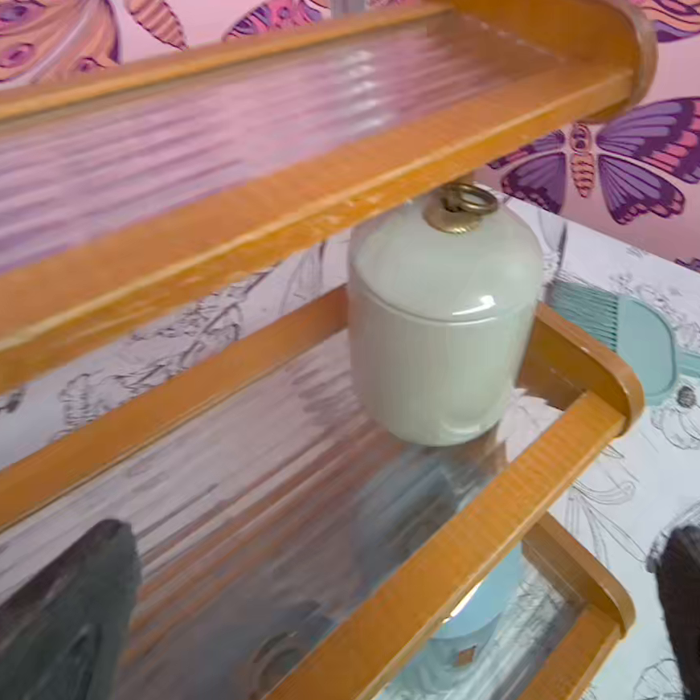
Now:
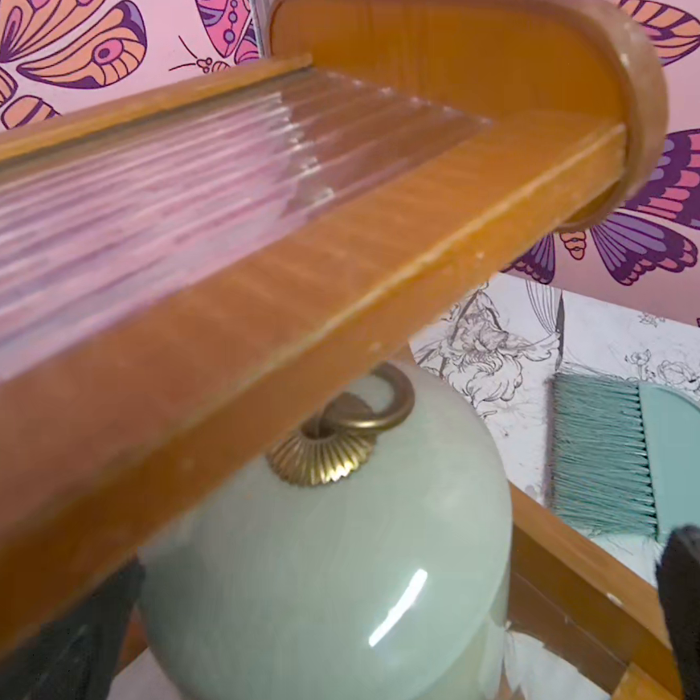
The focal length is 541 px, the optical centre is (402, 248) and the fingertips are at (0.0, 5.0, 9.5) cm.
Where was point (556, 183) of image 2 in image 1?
[587, 96]
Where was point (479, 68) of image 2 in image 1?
[562, 36]
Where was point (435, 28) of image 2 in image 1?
[542, 3]
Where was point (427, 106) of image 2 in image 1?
[526, 46]
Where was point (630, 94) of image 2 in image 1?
[639, 54]
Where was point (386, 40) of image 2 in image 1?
[509, 3]
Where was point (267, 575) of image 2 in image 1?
[424, 263]
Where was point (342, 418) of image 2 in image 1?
[462, 208]
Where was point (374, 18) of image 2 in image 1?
out of view
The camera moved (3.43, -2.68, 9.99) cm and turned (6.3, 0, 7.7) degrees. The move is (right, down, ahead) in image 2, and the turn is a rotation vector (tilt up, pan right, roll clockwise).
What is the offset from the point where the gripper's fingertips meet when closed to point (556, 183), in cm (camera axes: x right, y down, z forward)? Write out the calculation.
In image 1: (587, 96)
Lens distortion: small, but non-square pixels can throw off triangulation
Depth by eye ≈ 7.9 cm
Right of the camera = (x − centre x) × depth ÷ focal length = (556 − 402) × 7.9 ÷ 541 = 2.2 cm
Down from the camera = (y − centre y) × depth ÷ focal length = (183 − 248) × 7.9 ÷ 541 = -0.9 cm
Offset = (right, down, depth) − fingertips = (2.2, -0.9, 7.9) − (0.0, 5.0, 9.5) = (2.2, -5.9, -1.6) cm
Would closing now pinch that exact spot? no
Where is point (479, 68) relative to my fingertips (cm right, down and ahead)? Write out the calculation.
In image 1: (562, 36)
Lens distortion: small, but non-square pixels can throw off triangulation
Depth by eye ≈ 10.6 cm
Right of the camera ≈ 1.5 cm
Down from the camera ≈ -3.3 cm
Offset = (right, down, depth) − fingertips = (1.5, -3.3, 10.6) − (0.0, 5.0, 9.5) = (1.5, -8.3, 1.1) cm
Would closing now pinch that exact spot? no
